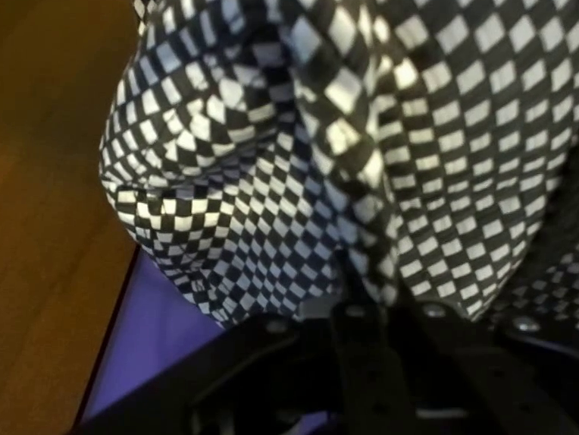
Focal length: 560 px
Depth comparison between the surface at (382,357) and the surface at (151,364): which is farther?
surface at (151,364)

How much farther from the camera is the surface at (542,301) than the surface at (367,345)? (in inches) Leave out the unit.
3.5

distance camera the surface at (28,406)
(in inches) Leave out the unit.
18.4

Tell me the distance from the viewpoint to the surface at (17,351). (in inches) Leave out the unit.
18.9

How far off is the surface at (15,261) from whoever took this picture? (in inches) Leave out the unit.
20.4

